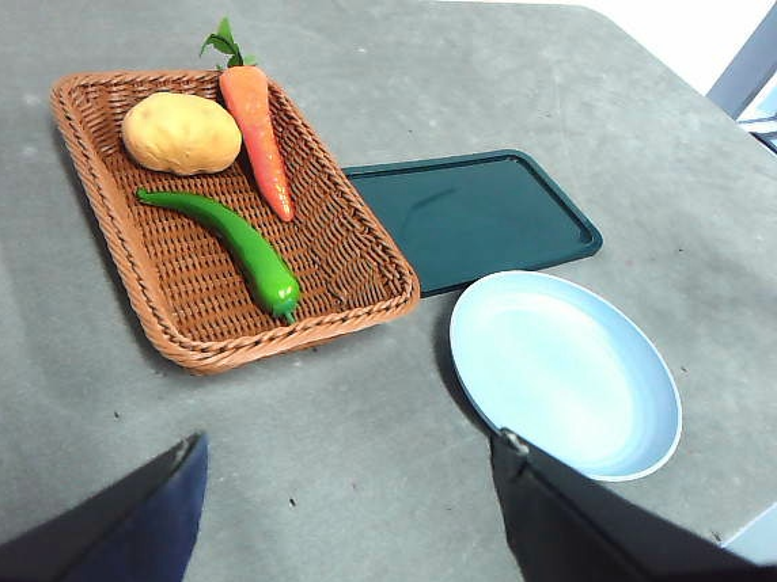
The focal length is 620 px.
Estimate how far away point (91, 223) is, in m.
0.477
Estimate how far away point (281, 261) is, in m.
0.453
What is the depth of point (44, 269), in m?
0.439
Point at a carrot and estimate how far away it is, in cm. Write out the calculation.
Position in the image: (257, 122)
Edges: (219, 29), (293, 205)
Apparent size = sqrt((293 - 219)^2 + (205 - 29)^2) = 191 px
Actual size ≈ 16.1 cm
Distance from the camera = focal length * actual size / apparent size = 620 * 16.1 / 191 = 52.3 cm
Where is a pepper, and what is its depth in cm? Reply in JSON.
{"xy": [264, 267], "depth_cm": 44.0}
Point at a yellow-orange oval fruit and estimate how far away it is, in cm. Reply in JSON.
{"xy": [181, 133], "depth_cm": 47.8}
